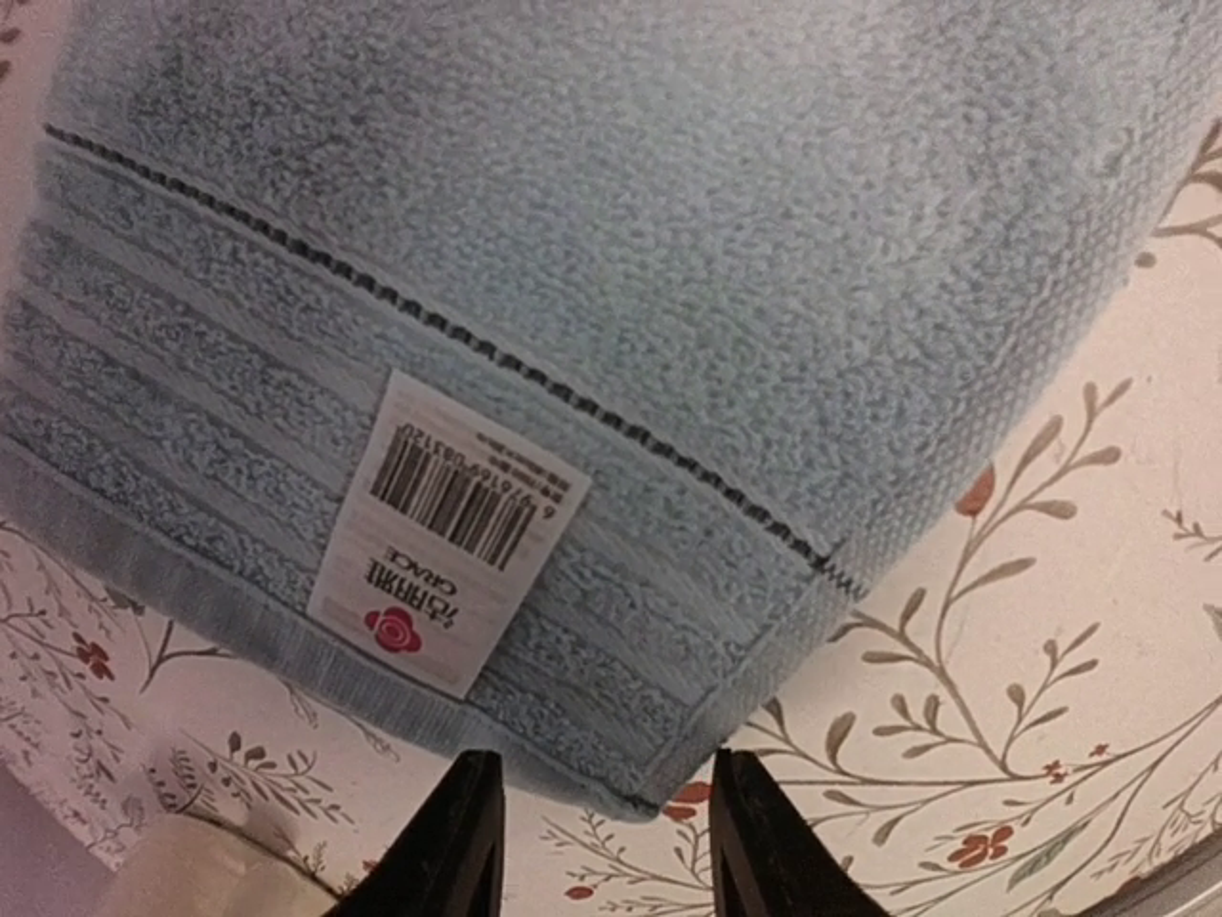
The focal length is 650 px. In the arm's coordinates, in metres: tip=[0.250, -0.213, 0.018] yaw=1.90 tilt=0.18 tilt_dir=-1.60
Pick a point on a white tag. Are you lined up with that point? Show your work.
White tag: at (455, 511)
Where the gripper would land: (615, 744)
Error right in the image ≈ -0.022 m
Error up in the image ≈ 0.043 m
Image right, in the arm's axes = (cos(yaw), sin(yaw)) = (cos(1.90), sin(1.90)) = (-0.323, 0.946)
Image up, in the arm's axes = (-sin(yaw), cos(yaw)) = (-0.946, -0.323)
Move = error right × image right + error up × image up = -0.022 × (-0.323, 0.946) + 0.043 × (-0.946, -0.323) = (-0.034, -0.035) m
New position = tip + move = (0.250, -0.213) + (-0.034, -0.035) = (0.216, -0.248) m
Distance to move = √((-0.034)² + (-0.035)²) = 0.049 m
Lined up (within 0.02 m)? 0.049 ≥ 0.02, so no
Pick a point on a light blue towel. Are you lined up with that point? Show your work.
Light blue towel: at (760, 256)
Where the gripper would land: (615, 744)
Error right in the image ≈ 0.017 m
Error up in the image ≈ 0.077 m
Image right, in the arm's axes = (cos(yaw), sin(yaw)) = (cos(1.90), sin(1.90)) = (-0.323, 0.946)
Image up, in the arm's axes = (-sin(yaw), cos(yaw)) = (-0.946, -0.323)
Move = error right × image right + error up × image up = 0.017 × (-0.323, 0.946) + 0.077 × (-0.946, -0.323) = (-0.078, -0.009) m
New position = tip + move = (0.250, -0.213) + (-0.078, -0.009) = (0.172, -0.222) m
Distance to move = √((-0.078)² + (-0.009)²) = 0.079 m
Lined up (within 0.02 m)? 0.079 ≥ 0.02, so no
